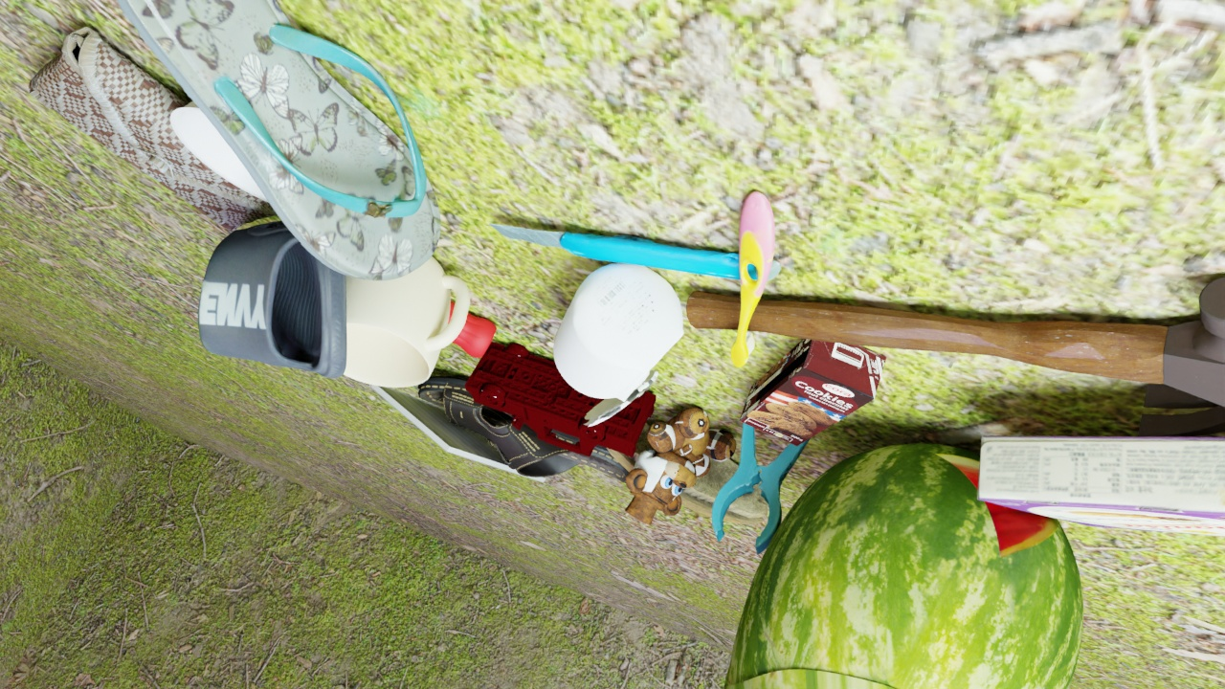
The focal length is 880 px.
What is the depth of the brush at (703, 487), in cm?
89.2
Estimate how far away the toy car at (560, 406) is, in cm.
82.8
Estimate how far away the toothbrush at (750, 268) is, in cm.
51.9
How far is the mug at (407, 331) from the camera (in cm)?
71.1
